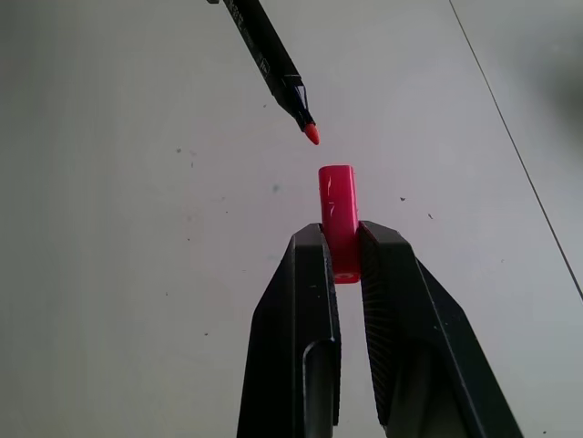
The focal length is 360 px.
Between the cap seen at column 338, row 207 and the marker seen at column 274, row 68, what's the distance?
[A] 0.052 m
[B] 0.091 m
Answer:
A
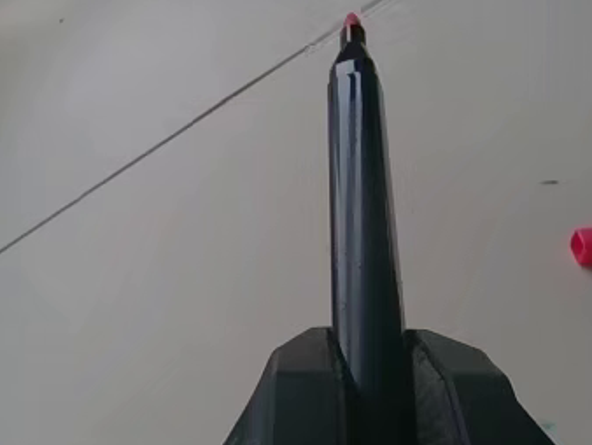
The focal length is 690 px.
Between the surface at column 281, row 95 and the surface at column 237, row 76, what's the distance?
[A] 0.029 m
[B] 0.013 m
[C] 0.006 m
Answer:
A
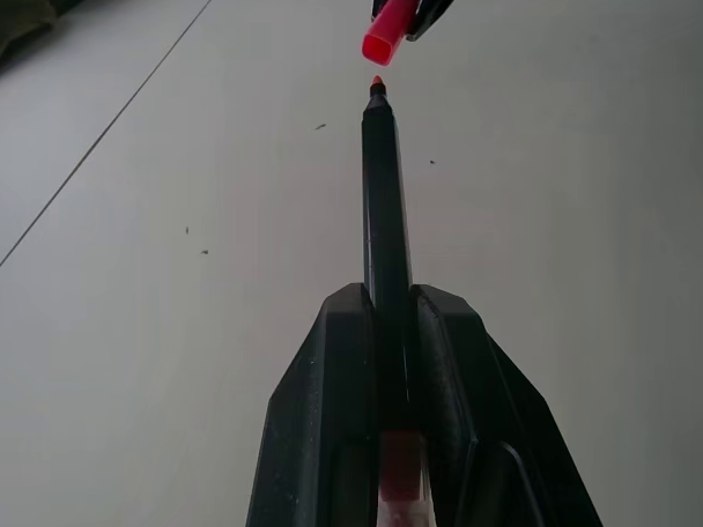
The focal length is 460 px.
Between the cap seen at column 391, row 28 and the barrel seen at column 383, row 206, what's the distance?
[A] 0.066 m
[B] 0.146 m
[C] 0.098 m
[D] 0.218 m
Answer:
A
